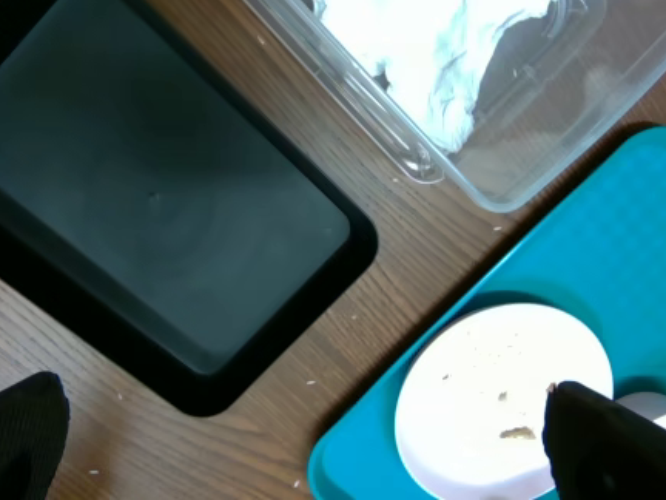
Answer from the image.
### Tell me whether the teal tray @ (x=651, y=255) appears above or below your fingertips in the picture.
above

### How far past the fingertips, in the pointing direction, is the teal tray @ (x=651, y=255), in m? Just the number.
0.291

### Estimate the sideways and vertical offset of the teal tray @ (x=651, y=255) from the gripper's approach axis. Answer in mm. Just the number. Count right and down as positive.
[285, 134]

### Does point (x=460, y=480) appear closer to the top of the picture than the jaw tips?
no

